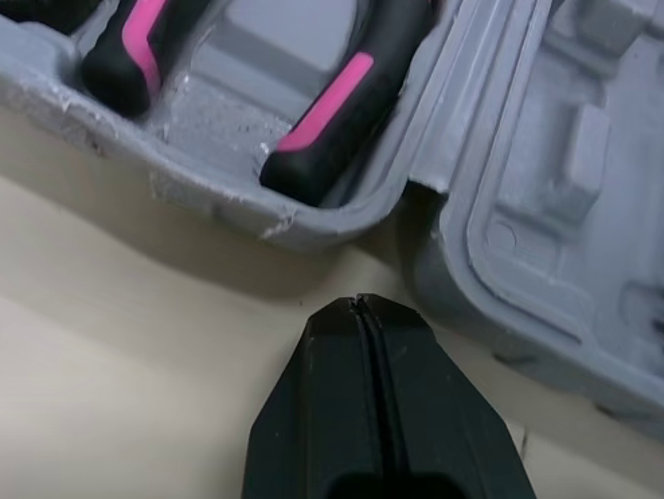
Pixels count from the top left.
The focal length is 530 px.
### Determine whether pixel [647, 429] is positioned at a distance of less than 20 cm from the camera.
yes

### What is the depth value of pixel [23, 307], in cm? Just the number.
8.8

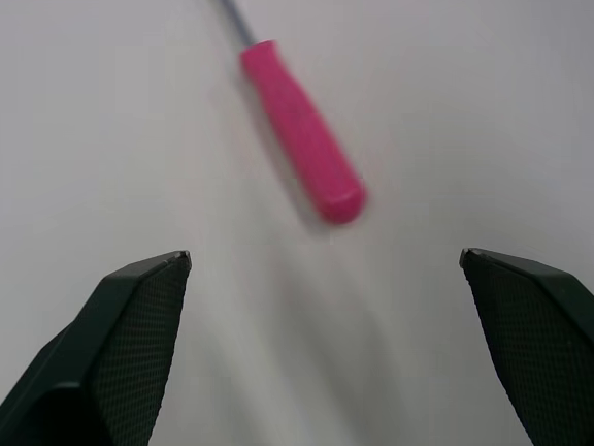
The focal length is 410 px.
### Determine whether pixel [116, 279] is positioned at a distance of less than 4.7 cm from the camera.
no

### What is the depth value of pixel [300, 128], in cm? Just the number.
17.3

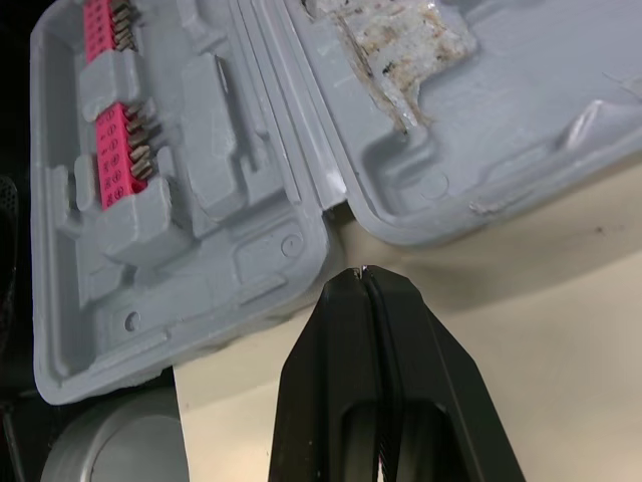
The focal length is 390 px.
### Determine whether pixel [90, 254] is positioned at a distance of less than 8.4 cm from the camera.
no

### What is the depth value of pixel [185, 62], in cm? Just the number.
16.5

